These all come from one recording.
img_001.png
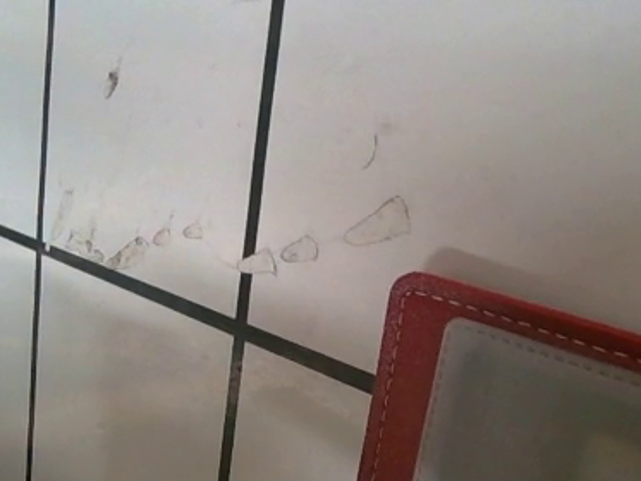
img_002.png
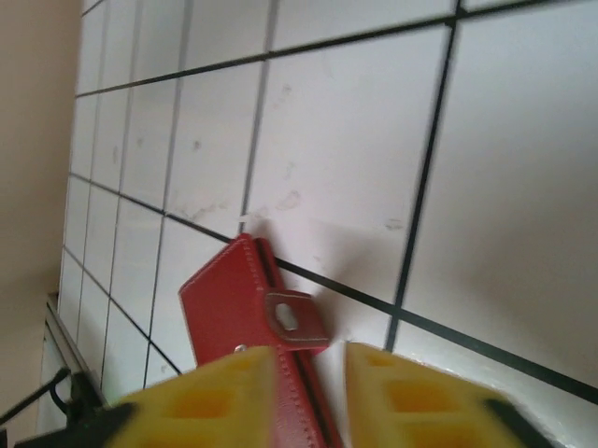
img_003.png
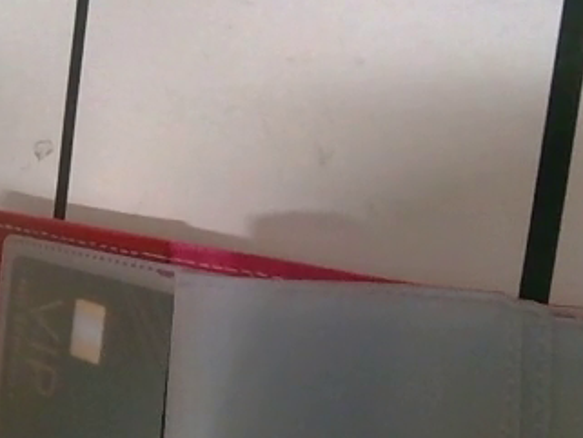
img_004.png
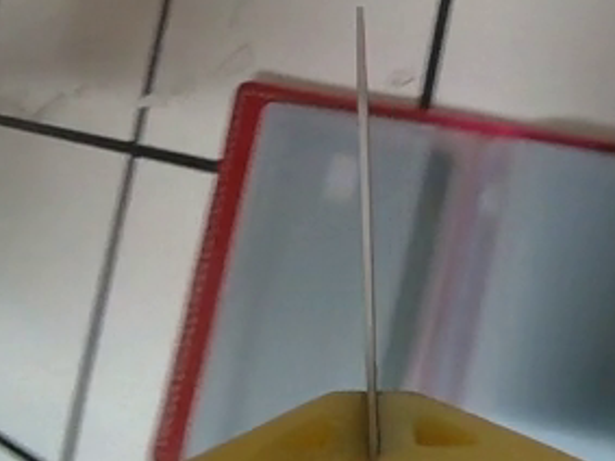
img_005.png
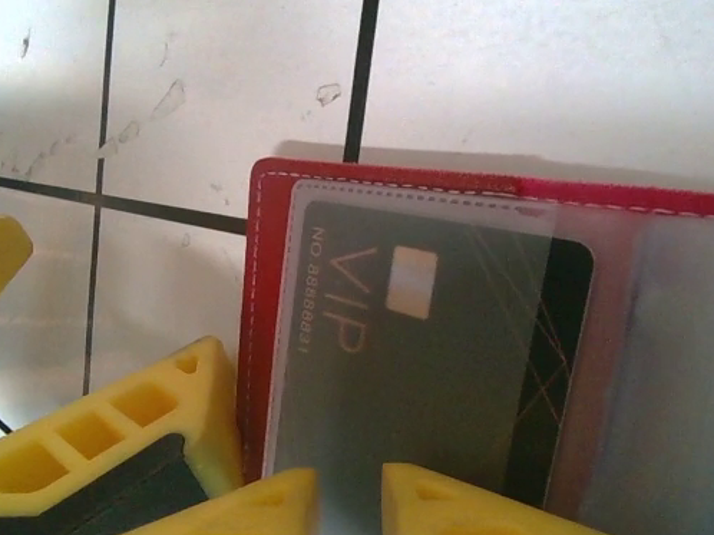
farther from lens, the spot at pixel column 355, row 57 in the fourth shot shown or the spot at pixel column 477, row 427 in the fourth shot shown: The spot at pixel column 355, row 57 in the fourth shot shown
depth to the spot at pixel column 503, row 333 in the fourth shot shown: 180 millimetres
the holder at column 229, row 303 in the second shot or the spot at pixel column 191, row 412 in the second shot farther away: The holder at column 229, row 303 in the second shot
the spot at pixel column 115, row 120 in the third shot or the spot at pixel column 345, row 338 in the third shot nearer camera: The spot at pixel column 345, row 338 in the third shot
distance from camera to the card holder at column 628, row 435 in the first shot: 89 millimetres
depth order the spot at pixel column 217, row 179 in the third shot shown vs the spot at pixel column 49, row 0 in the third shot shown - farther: The spot at pixel column 49, row 0 in the third shot shown
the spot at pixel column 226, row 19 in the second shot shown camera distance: 218 millimetres
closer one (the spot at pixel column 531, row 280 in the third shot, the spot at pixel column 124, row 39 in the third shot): The spot at pixel column 531, row 280 in the third shot
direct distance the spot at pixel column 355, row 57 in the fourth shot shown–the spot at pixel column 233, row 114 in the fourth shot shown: 42 millimetres
